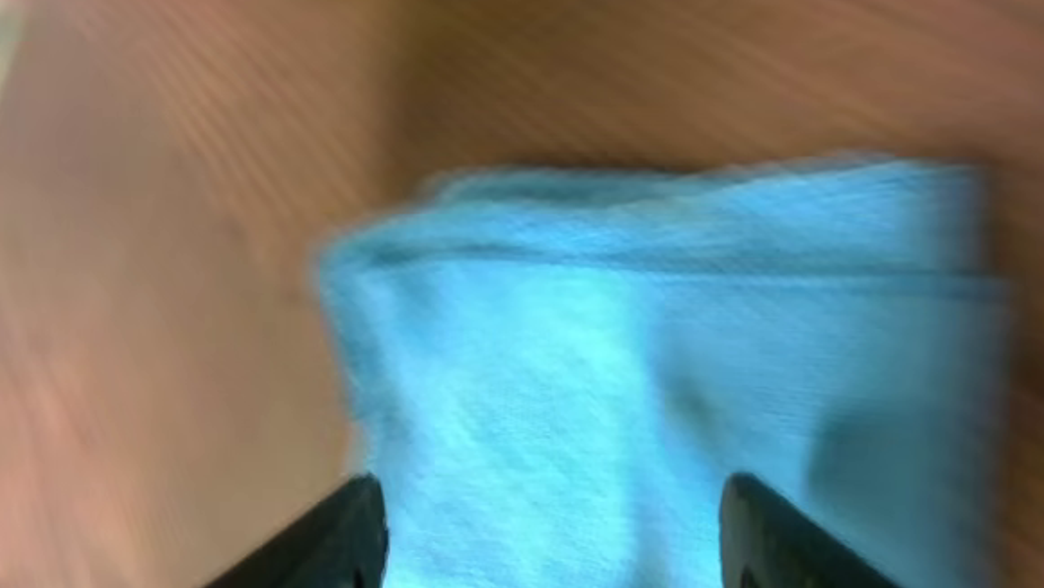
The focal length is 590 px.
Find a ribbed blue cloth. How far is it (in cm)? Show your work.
Location: (624, 335)
Endpoints: (352, 400), (997, 392)
Size in pixels = sqrt((997 - 352)^2 + (400 - 392)^2) = 645 px
Real size ≈ 17.4 cm
Depth = focal length * real size / size in pixels = 590 * 17.4 / 645 = 15.9 cm
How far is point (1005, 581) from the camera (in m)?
0.117
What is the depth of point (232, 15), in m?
0.307
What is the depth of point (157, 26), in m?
0.357
